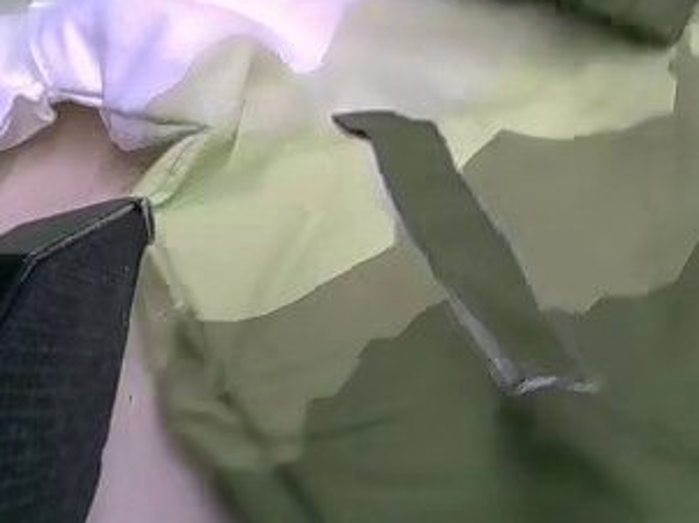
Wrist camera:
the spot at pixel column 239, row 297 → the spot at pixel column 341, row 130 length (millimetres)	52
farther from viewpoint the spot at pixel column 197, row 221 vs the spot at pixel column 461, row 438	spot at pixel column 197, row 221
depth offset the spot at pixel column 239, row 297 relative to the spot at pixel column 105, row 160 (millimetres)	-29
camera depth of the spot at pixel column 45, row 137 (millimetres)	209
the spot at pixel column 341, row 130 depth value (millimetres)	209
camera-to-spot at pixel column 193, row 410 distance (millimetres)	164
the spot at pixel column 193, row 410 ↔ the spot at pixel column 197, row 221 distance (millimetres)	43
